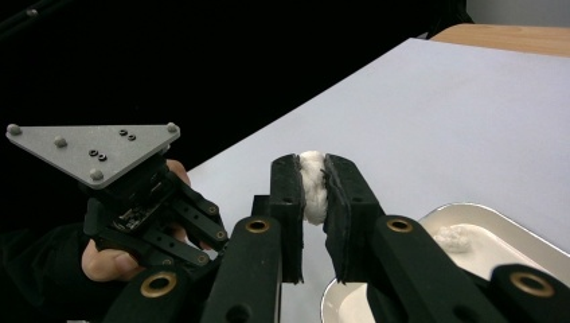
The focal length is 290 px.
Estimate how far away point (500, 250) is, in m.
0.20
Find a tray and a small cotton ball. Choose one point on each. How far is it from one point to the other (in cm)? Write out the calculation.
Tray: pixel (502, 244), depth: about 20.6 cm
Small cotton ball: pixel (452, 236), depth: about 21.0 cm
Gap across the image: about 3.4 cm
Depth gap = 21.0 - 20.6 = 0.4 cm
Total distance = sqrt(gap across the image^2 + depth gap^2) = sqrt(3.4^2 + 0.4^2) = 3.4 cm
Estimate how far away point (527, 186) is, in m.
0.23
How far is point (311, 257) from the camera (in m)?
0.27
